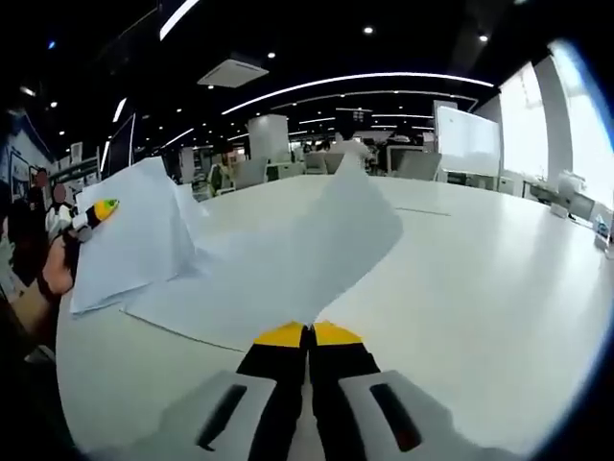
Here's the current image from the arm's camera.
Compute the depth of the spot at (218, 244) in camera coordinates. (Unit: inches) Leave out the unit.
11.3
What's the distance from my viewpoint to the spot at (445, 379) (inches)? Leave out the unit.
2.9
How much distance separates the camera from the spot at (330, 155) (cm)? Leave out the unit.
224.2
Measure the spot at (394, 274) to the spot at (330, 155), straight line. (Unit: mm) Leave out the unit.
2273
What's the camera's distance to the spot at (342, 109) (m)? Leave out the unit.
2.530
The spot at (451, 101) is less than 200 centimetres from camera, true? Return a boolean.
false
